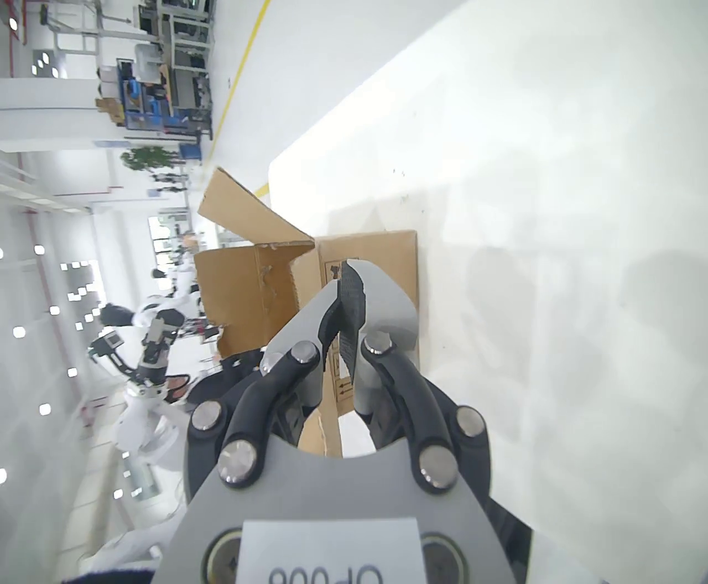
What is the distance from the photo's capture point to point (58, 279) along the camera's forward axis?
6.010 m

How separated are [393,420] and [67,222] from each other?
8.984 metres

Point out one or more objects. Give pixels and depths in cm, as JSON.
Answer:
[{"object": "box", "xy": [377, 248], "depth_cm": 34.7}]

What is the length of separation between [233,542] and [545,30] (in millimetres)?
364

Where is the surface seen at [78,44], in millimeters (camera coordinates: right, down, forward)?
(-4430, -4085, 3925)

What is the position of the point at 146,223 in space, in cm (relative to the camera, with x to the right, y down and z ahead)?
(-490.6, -152.5, 657.8)

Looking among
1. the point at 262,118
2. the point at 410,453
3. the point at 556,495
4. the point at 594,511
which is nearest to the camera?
the point at 410,453

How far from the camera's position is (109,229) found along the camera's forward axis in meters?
6.236

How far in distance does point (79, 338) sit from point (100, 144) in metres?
4.582

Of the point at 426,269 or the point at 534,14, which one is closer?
the point at 534,14

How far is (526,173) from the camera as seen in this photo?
24.1 cm

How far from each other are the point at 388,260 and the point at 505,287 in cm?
14.4

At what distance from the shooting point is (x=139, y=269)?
22.029ft

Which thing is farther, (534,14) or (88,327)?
(88,327)

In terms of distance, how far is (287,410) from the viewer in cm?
8.1

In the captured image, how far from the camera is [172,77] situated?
4.223 meters

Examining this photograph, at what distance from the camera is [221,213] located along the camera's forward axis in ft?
1.312

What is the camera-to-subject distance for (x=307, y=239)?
0.311 metres
